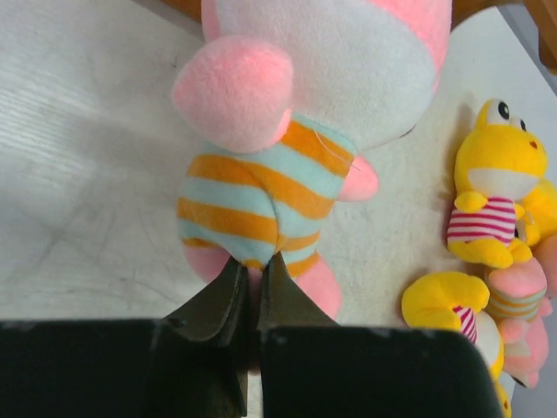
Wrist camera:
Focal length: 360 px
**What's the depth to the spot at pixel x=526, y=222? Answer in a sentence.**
The scene depth at the spot at pixel x=526, y=222 is 497 mm.

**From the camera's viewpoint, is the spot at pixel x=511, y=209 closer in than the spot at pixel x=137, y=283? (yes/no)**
no

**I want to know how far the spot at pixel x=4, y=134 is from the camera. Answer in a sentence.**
The spot at pixel x=4, y=134 appears at a camera distance of 187 mm.

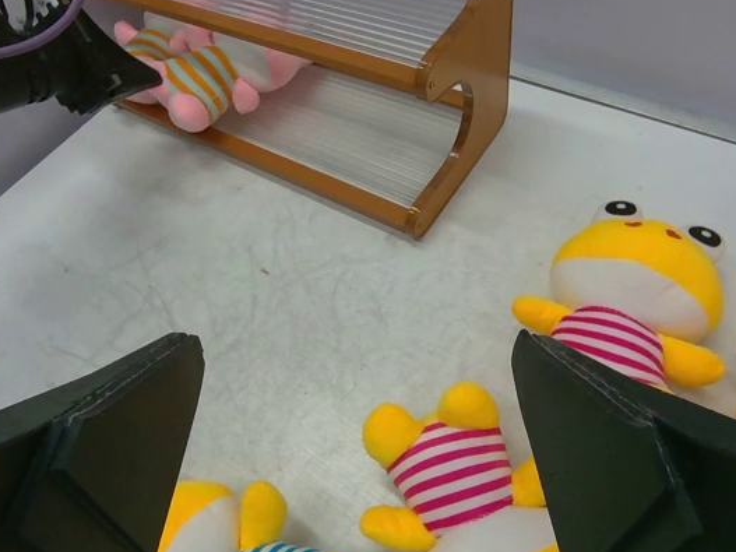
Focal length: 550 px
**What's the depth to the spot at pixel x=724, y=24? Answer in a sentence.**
The scene depth at the spot at pixel x=724, y=24 is 491 mm.

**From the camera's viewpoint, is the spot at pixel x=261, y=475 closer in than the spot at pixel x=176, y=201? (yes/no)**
yes

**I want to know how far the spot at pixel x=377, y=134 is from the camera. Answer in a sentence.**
The spot at pixel x=377, y=134 appears at a camera distance of 619 mm.

